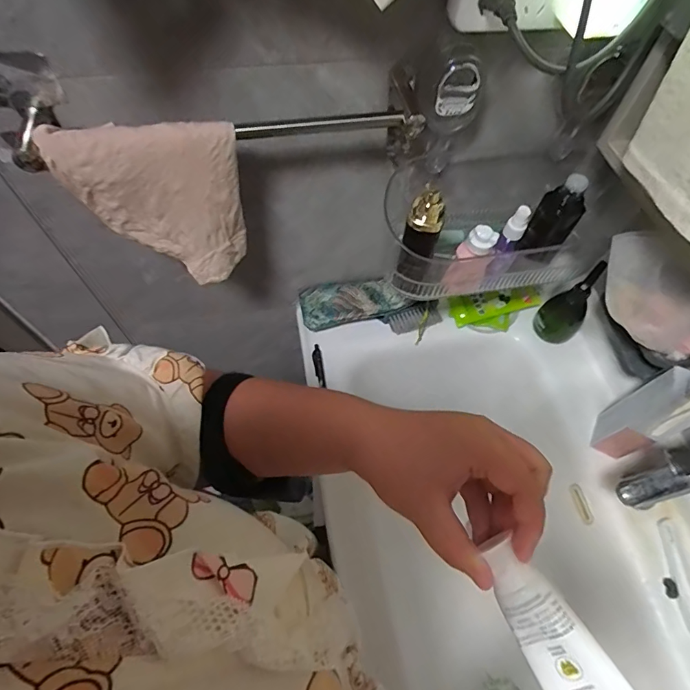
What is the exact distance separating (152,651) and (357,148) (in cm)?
50.8

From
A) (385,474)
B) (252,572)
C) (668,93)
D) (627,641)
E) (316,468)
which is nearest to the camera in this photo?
(252,572)

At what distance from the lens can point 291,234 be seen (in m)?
0.62

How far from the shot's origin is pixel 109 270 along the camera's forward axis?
607 millimetres

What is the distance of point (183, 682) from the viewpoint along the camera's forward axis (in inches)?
6.86

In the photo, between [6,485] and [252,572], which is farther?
[252,572]

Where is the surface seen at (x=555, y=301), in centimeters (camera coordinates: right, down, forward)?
(33.5, -6.9, 69.1)

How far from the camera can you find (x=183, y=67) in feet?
1.43

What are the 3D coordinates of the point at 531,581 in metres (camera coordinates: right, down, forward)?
(0.097, 0.123, 0.226)

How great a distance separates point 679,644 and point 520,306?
1.611 ft

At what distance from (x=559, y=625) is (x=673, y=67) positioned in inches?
17.78

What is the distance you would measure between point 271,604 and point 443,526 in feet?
0.33

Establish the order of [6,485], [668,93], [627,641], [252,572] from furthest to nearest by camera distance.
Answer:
[627,641]
[668,93]
[252,572]
[6,485]

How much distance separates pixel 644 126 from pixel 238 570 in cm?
50.6

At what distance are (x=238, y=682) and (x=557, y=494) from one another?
609mm

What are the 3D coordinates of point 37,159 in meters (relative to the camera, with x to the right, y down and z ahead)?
(-0.280, -0.169, 0.396)

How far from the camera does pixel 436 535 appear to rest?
24.3 centimetres

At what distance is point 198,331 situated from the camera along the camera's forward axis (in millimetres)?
744

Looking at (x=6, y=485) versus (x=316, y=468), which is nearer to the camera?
(x=6, y=485)

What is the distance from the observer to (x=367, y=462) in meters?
0.27

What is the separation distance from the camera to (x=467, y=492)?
10.98 inches

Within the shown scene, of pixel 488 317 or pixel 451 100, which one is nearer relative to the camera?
pixel 451 100

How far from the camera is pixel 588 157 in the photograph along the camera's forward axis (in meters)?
0.54
